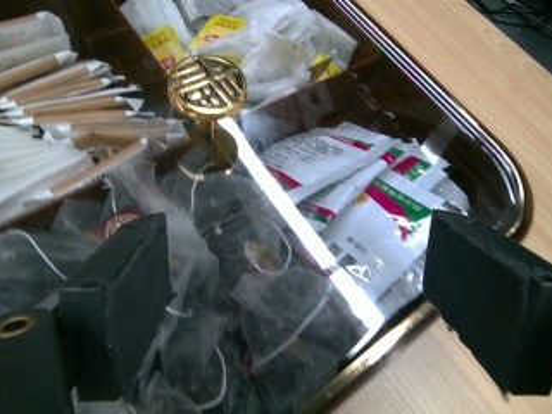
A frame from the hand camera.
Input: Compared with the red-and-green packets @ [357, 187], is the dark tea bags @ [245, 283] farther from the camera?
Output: nope
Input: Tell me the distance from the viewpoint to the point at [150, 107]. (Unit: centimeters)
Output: 19.5 cm
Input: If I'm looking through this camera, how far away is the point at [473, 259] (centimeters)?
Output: 7.8 cm
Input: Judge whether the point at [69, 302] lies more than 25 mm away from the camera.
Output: yep
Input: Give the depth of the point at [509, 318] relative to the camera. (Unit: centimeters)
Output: 6.9 cm
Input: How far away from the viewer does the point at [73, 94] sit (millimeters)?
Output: 197 mm
